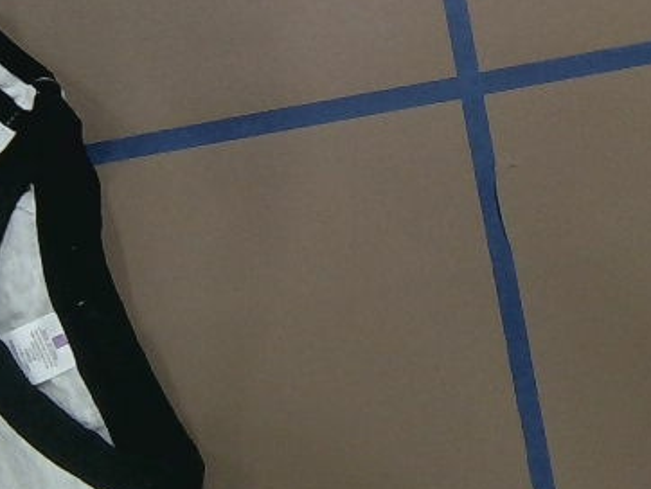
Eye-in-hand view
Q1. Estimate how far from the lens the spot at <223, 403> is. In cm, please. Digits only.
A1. 36.3

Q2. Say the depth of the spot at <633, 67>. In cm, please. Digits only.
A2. 37.3

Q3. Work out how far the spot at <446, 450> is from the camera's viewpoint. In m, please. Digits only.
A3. 0.371

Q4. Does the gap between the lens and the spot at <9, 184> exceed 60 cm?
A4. No

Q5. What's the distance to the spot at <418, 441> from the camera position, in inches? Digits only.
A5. 14.6

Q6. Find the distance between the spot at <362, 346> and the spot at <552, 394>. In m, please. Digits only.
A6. 0.085

